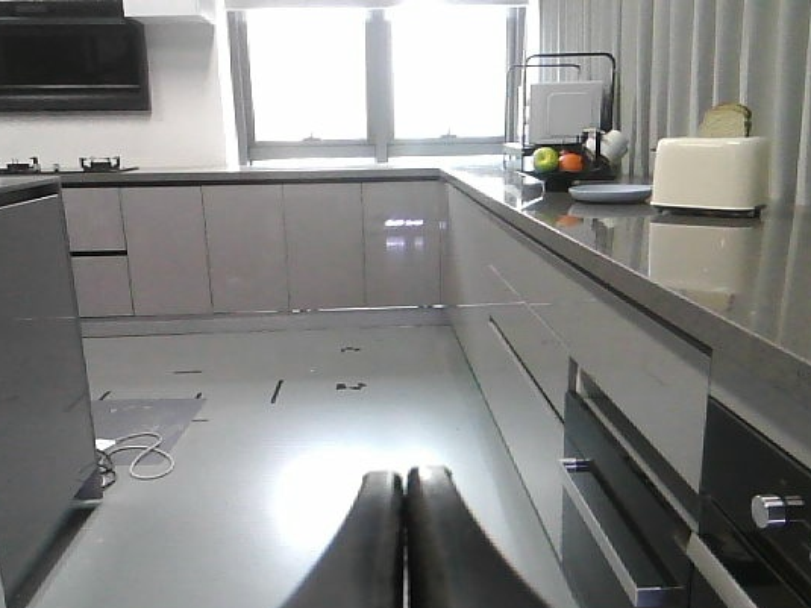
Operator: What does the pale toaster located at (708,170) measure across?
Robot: 14.2 centimeters
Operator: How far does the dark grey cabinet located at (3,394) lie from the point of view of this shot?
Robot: 159.0 centimeters
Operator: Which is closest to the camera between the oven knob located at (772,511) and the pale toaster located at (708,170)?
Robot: the oven knob
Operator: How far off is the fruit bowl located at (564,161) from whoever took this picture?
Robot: 224.1 centimeters
